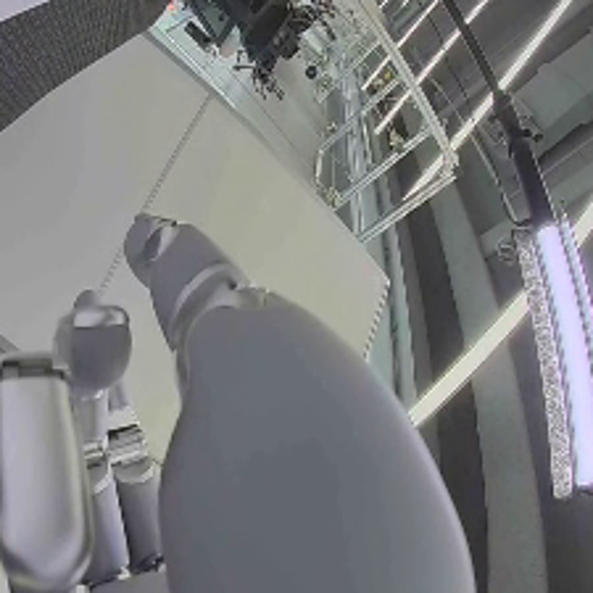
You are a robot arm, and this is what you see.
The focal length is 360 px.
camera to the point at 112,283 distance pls 93.0 centimetres
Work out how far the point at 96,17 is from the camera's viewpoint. 33.3 centimetres
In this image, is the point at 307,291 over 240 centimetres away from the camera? no
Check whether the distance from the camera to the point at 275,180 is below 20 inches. no
